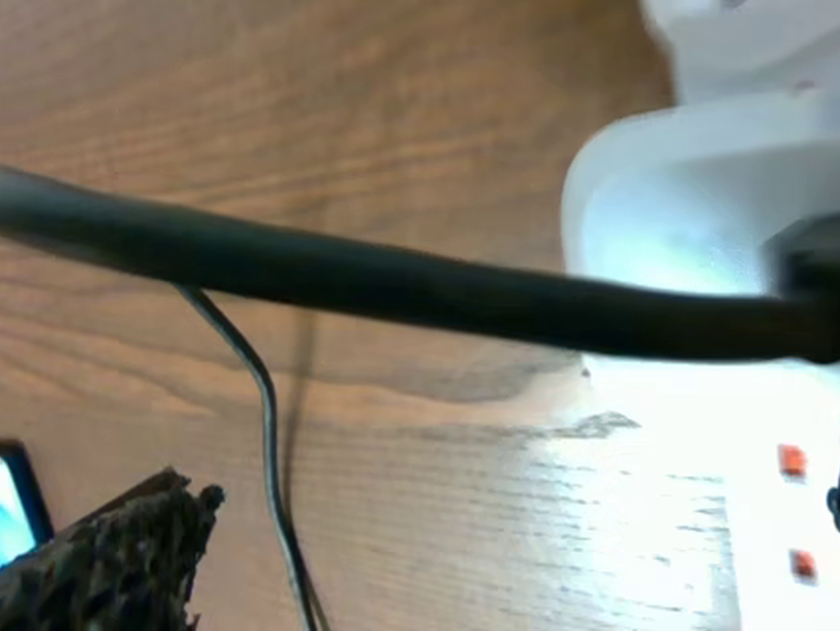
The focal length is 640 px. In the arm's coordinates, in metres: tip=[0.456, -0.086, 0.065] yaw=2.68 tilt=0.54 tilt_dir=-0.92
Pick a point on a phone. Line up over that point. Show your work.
Phone: at (4, 493)
Where the gripper would land: (639, 357)
Error right in the image ≈ -0.350 m
Error up in the image ≈ -0.140 m
Image right, in the arm's axes = (cos(yaw), sin(yaw)) = (cos(2.68), sin(2.68)) = (-0.895, 0.445)
Image up, in the arm's axes = (-sin(yaw), cos(yaw)) = (-0.445, -0.895)
Move = error right × image right + error up × image up = -0.350 × (-0.895, 0.445) + (-0.140) × (-0.445, -0.895) = (0.376, -0.030) m
New position = tip + move = (0.456, -0.086) + (0.376, -0.030) = (0.832, -0.116) m
Distance to move = √(0.376² + (-0.030)²) = 0.377 m
Lined up to begin with (within 0.02 m)? 0.377 ≥ 0.02, so no
